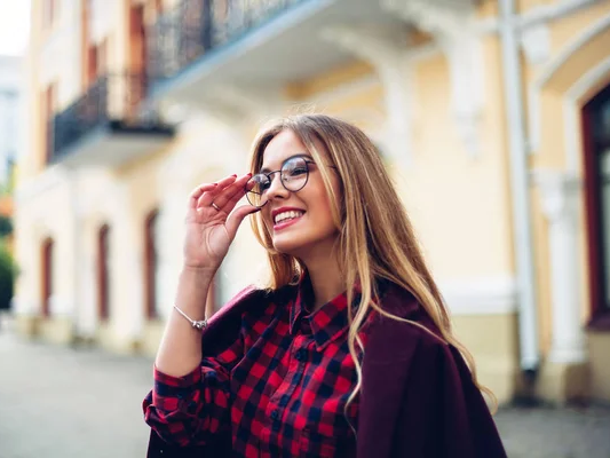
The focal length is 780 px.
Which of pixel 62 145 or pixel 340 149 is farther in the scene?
pixel 62 145

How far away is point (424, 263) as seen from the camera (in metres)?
1.95

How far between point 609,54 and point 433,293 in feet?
18.4

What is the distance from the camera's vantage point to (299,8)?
8172 millimetres

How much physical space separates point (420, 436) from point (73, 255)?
59.4ft

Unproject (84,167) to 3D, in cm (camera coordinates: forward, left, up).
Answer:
(1713, 485, 134)

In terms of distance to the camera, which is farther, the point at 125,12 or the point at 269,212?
the point at 125,12

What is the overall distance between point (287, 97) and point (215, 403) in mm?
8884

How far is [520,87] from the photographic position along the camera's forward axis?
24.1ft

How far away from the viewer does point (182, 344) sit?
6.63 feet

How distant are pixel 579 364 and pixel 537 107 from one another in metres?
2.36

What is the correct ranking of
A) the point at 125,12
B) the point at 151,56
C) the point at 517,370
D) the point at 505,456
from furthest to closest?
the point at 125,12 > the point at 151,56 > the point at 517,370 > the point at 505,456

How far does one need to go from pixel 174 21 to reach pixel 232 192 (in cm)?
1050

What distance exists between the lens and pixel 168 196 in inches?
555

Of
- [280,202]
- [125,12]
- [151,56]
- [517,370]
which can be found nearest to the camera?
[280,202]

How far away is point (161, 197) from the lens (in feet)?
47.3

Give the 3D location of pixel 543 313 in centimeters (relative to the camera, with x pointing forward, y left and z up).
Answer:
(721, -219, -77)

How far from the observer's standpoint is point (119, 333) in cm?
1620

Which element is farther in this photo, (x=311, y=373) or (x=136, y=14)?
(x=136, y=14)

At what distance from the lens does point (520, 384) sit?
23.5ft

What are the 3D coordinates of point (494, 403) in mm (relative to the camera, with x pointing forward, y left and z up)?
(2128, -516, -474)

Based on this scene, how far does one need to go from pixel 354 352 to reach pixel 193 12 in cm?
1074

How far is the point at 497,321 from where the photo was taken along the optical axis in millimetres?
7337
